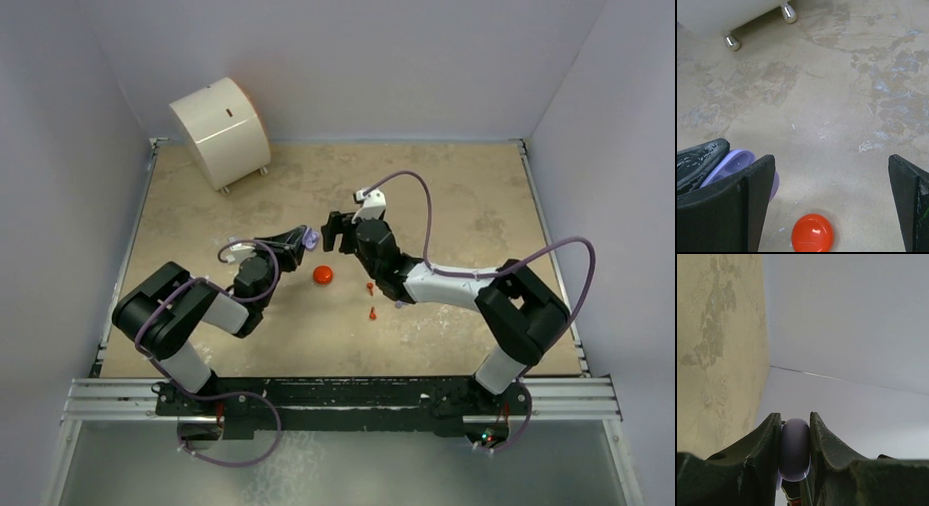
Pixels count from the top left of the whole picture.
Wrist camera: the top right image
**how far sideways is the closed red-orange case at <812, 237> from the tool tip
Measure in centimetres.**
2.2 to the left

